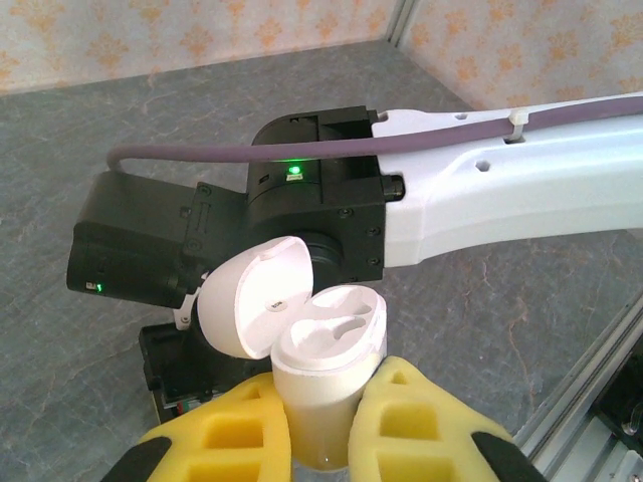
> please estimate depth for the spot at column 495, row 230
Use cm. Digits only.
17.6
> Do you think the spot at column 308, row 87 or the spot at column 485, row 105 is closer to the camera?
spot at column 308, row 87
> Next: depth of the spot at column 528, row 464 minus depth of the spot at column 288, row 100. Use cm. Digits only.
-61.7
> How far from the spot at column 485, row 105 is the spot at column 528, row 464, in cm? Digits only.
90.9
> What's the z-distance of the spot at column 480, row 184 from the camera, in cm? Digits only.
15.8
